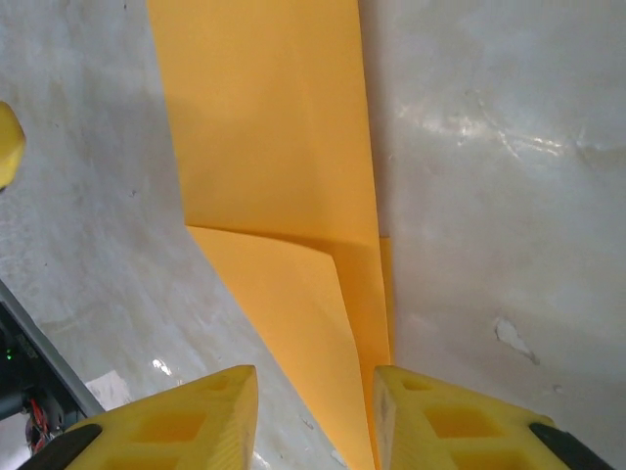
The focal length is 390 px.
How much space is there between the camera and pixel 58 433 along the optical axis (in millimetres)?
341

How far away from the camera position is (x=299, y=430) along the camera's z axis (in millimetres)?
148

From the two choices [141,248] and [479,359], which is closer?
[479,359]

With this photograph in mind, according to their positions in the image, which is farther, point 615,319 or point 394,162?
point 394,162

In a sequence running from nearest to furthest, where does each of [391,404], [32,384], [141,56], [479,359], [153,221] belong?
1. [391,404]
2. [479,359]
3. [141,56]
4. [153,221]
5. [32,384]

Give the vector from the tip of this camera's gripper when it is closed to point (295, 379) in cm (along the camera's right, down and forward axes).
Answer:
(-0.7, 1.6, 4.8)

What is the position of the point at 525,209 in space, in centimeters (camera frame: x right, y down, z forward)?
(4.8, -0.7, 8.6)

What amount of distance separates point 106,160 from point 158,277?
0.233 ft

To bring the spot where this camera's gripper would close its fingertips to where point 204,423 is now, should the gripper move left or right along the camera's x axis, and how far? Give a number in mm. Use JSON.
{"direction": "left", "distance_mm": 19}

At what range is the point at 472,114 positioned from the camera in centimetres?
8.9

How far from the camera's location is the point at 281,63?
11.7 cm

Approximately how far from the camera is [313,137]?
0.12 metres

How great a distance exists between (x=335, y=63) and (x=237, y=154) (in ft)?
0.16

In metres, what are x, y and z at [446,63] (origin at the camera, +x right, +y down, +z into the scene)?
(0.032, -0.042, 0.091)

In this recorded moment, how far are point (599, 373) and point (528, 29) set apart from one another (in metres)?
0.07

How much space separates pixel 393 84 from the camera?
10.0cm

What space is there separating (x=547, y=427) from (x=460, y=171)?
0.186 feet

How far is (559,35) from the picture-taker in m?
0.08

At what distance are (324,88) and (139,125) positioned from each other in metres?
0.11

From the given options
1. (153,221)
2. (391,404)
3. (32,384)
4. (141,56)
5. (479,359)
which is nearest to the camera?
(391,404)

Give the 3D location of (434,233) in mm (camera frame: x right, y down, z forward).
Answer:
(32, -1, 100)

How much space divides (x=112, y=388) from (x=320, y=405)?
0.630 feet

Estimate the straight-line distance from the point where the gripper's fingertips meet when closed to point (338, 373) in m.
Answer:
0.03

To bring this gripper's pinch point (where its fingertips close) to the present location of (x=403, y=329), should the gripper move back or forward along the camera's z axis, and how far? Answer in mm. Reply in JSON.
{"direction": "forward", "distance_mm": 18}

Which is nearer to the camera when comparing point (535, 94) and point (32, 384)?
point (535, 94)

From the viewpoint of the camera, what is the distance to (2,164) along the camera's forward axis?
0.13 meters

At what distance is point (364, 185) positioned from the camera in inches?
4.22
